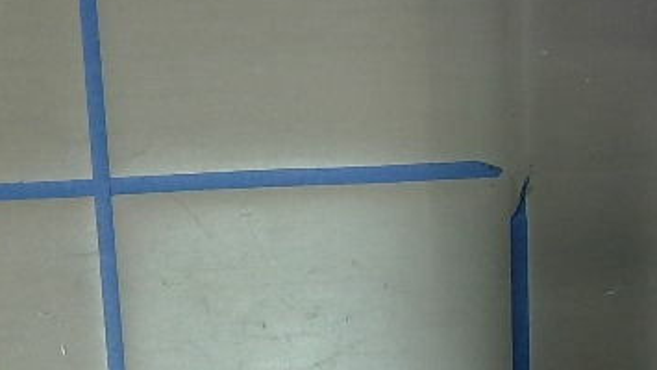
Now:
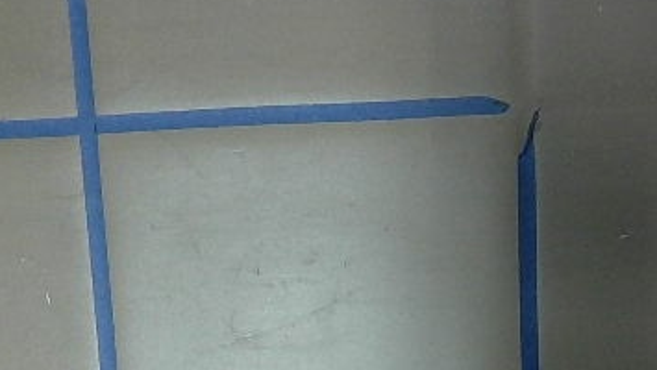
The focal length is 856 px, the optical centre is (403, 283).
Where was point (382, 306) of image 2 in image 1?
[382, 358]
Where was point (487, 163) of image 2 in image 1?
[482, 224]
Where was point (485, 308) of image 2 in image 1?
[480, 360]
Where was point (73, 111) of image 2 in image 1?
[88, 174]
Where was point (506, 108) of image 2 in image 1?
[499, 172]
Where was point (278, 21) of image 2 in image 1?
[284, 90]
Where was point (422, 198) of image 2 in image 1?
[420, 257]
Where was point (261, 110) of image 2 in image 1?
[268, 173]
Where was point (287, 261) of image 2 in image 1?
[292, 316]
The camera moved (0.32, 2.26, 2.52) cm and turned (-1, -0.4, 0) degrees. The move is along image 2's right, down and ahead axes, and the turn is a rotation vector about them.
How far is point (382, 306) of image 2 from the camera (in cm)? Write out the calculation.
Match in image 1: (382, 358)
Lens distortion: small
With the camera's turn undone = (382, 358) rotated by (1, 0.4, 0) degrees = (388, 343)
Parallax in y = 343 − 306 = 37 px
Pixels from centre = 343 − 283 = 60 px
Depth = (focal length × move down − pixels from centre × move ahead) / parallax = (856 × 2.26 − 60 × 2.52) / 37 = (1934.56 − 151.2) / 37 = 1783.36 / 37 = 48.2 cm
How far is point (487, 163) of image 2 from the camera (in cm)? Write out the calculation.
Match in image 1: (482, 224)
Lens distortion: small
With the camera's turn undone = (482, 224) rotated by (1, 0.4, 0) degrees = (488, 209)
Parallax in y = 209 − 163 = 46 px
Pixels from centre = 209 − 283 = -74 px
Depth = (focal length × move down − pixels from centre × move ahead) / parallax = (856 × 2.26 − (-74) × 2.52) / 46 = (1934.56 − (-186.48)) / 46 = 2121.04 / 46 = 46.1 cm
